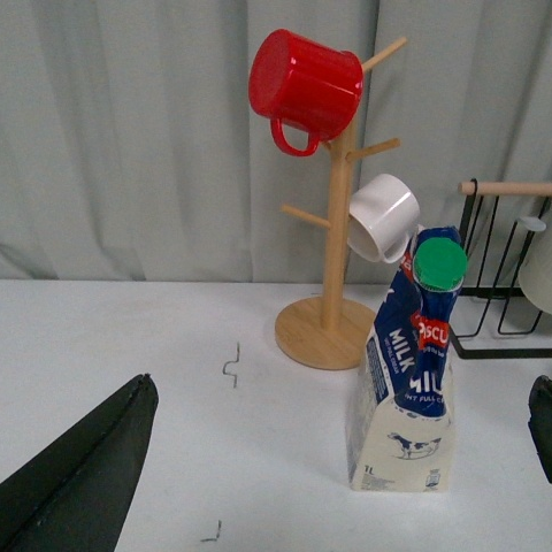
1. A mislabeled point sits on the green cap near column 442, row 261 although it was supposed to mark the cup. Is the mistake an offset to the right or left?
right
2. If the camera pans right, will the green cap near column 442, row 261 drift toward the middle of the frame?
yes
